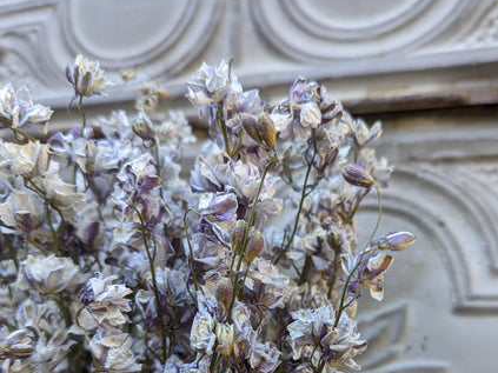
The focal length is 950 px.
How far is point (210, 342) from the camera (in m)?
0.51
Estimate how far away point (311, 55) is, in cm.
81.5
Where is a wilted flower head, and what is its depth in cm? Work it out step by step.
Position in the image: (87, 78)
Edges: (72, 66), (103, 91)
Apparent size = sqrt((103 - 72)^2 + (91 - 66)^2) = 40 px
Real size ≈ 2.5 cm
Distance from the camera = focal length * real size / apparent size = 950 * 2.5 / 40 = 59.4 cm
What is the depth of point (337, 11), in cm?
81.7
